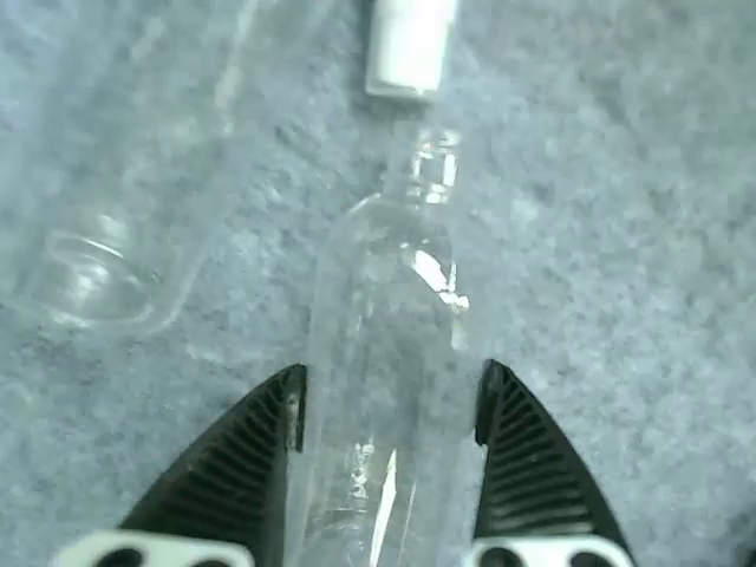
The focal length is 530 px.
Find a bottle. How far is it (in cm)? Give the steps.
Location: (390, 412)
Opposite edges: (310, 340), (460, 361)
Span in the image = √((460 − 310)² + (361 − 340)²) = 151 px
Physical span ≈ 4.1 cm
Distance = focal length × physical span / span in the image = 530 × 4.1 / 151 = 14.4 cm
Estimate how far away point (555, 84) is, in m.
0.127
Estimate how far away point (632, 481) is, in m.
0.156
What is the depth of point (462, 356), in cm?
14.5
